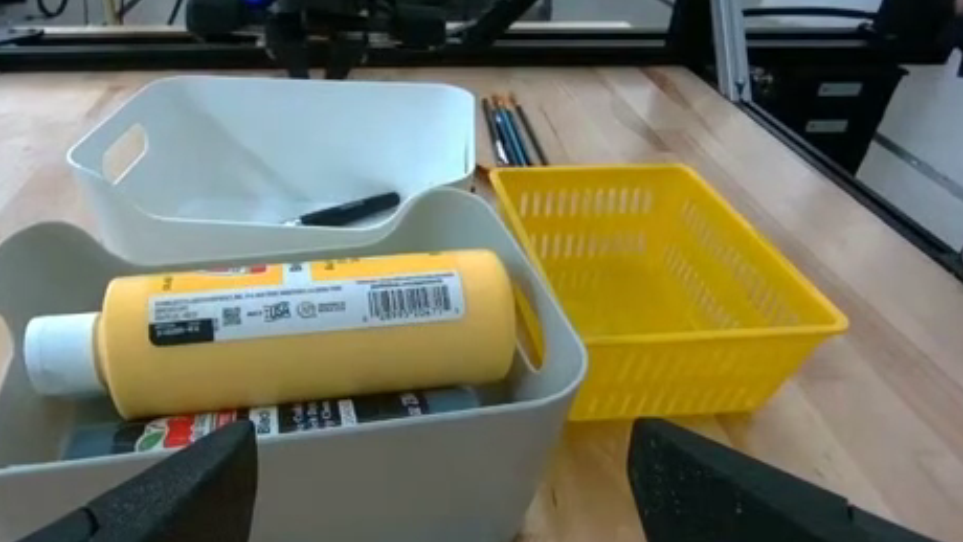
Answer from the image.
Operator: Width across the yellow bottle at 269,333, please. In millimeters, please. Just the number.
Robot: 46
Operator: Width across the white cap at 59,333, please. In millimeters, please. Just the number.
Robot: 23
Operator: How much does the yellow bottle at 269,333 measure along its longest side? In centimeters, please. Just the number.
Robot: 17
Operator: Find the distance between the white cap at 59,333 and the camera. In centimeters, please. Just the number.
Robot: 23
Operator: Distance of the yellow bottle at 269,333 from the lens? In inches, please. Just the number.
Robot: 9
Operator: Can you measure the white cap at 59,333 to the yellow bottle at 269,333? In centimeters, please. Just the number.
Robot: 7
